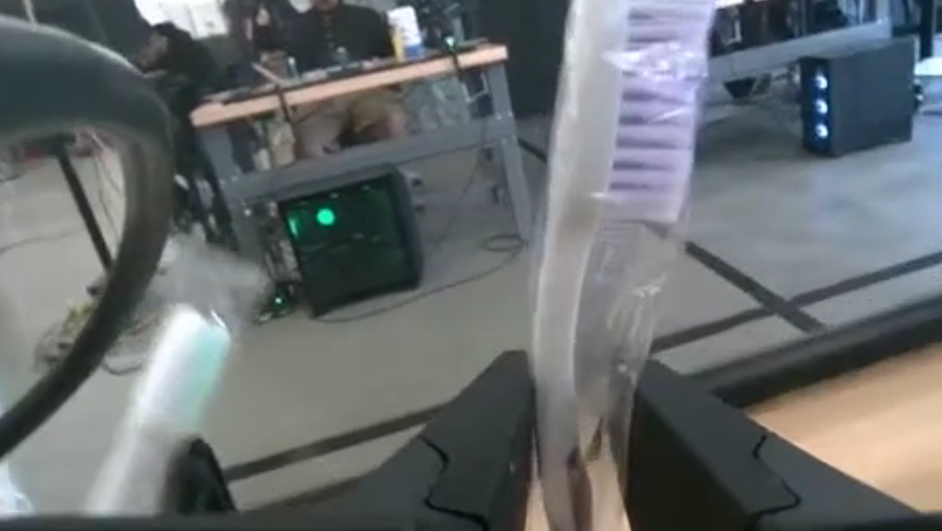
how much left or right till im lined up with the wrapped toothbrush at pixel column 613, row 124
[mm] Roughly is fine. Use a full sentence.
Lining my fingers up with the wrapped toothbrush at pixel column 613, row 124 takes a sideways move of 2 millimeters to the right.

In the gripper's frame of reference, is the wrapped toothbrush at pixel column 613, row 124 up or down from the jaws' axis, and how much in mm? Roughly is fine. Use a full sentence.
In the eye-in-hand camera, the up/down gap between the gripper's aim and the wrapped toothbrush at pixel column 613, row 124 is 42 millimeters up.

